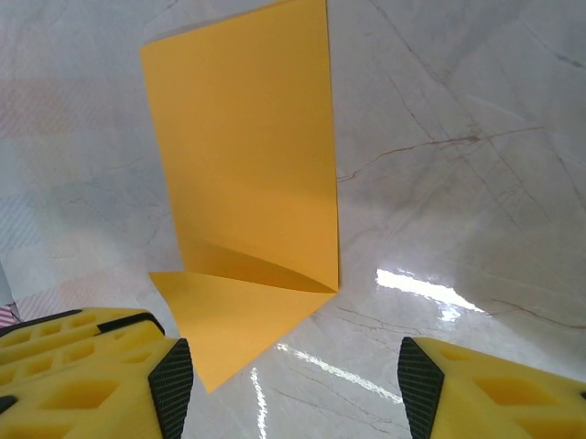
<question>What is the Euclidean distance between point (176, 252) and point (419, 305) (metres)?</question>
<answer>They're about 0.135 metres apart.</answer>
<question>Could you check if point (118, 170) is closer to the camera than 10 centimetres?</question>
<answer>no</answer>
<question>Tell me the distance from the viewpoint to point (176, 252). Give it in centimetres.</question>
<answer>Looks like 19.9 centimetres.</answer>
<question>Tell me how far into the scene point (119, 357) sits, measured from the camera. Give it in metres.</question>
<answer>Estimated at 0.079 metres.</answer>
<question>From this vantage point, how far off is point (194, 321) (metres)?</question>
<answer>Approximately 0.190 metres.</answer>
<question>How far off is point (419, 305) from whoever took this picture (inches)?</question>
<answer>That's 4.5 inches.</answer>
